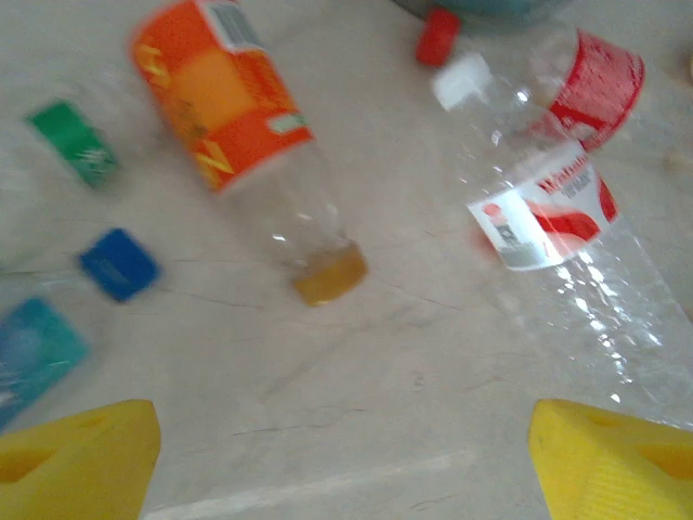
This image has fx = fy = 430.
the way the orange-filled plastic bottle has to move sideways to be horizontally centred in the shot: right.
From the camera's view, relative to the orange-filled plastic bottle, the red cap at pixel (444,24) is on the right.
